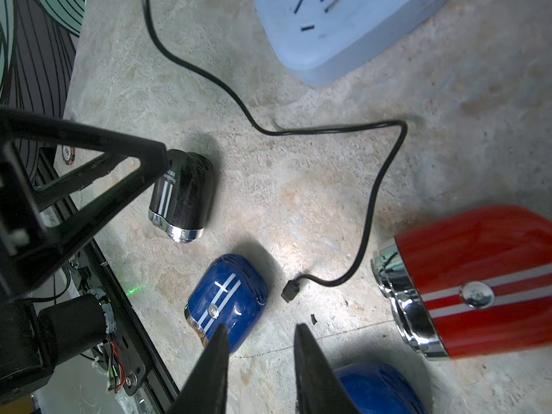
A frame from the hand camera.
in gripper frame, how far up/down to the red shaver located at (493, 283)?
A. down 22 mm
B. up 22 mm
B
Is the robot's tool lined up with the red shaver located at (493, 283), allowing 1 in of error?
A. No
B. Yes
A
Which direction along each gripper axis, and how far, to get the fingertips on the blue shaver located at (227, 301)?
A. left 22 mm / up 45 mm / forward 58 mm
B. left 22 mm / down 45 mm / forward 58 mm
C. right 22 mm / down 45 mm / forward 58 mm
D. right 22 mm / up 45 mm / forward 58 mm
B
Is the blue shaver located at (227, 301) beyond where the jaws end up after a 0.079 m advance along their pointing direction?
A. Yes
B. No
B
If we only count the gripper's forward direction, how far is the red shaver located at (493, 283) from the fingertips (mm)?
6 mm
